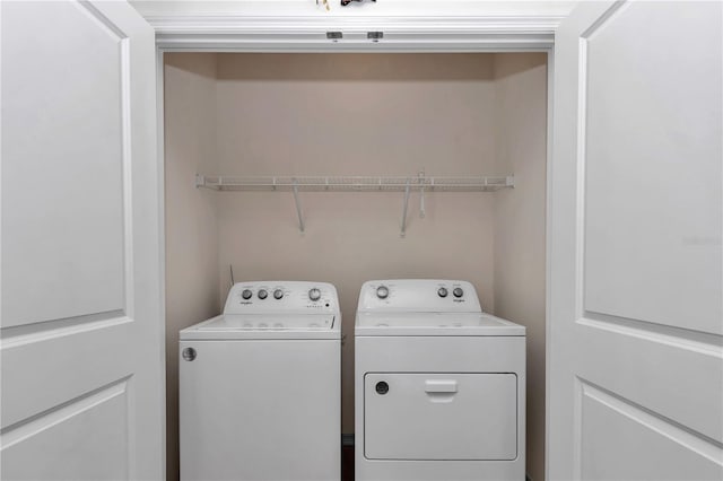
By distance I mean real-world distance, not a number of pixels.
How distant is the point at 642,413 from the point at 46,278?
1.44 meters

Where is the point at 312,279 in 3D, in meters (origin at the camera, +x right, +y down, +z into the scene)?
(-0.31, 0.25, 2.65)

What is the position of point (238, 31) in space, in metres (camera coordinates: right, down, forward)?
(-0.43, -0.74, 1.48)

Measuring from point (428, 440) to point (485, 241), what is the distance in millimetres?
1315

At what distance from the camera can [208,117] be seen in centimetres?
252

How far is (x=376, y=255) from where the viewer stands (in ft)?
8.72

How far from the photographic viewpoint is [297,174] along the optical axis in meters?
2.66

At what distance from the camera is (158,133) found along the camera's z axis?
1554 mm

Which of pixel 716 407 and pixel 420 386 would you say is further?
pixel 420 386

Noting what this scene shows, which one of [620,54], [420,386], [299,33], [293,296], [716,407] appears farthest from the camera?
[293,296]

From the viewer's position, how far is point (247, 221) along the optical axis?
2646 mm

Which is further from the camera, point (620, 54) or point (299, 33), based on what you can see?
point (299, 33)

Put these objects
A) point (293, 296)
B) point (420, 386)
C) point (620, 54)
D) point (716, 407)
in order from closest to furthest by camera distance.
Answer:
point (716, 407), point (620, 54), point (420, 386), point (293, 296)

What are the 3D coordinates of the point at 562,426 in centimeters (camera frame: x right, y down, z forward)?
(64, 59, 133)

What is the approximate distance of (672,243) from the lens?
3.00 feet

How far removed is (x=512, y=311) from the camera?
7.80 ft

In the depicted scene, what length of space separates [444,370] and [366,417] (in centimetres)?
39

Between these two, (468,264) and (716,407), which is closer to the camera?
(716,407)

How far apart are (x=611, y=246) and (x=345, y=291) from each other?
176cm

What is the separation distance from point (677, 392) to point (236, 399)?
1.52 meters

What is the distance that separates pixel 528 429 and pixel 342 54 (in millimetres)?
2405

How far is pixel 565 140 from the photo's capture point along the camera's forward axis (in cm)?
129

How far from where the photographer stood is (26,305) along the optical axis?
0.92 m
